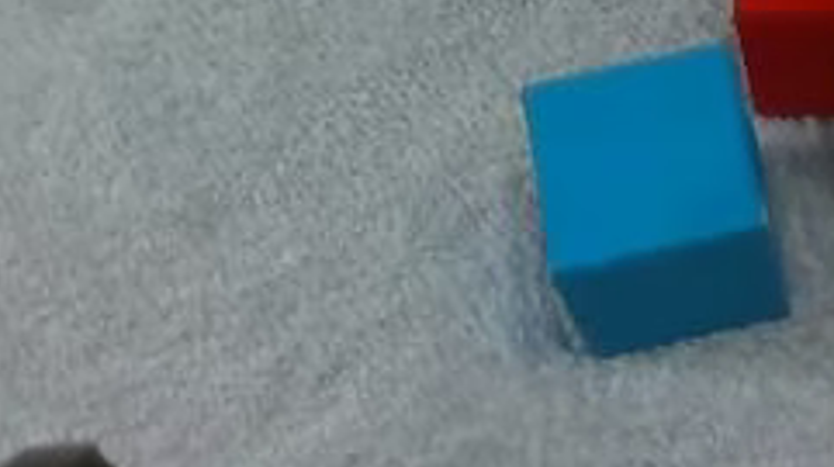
Width of the blue cube at 652,198 please.
A: 39 mm
B: 19 mm
=> A
How far away from the viewer does the blue cube at 652,198 sit?
A: 716 mm
B: 360 mm
C: 1427 mm
D: 2843 mm
=> B
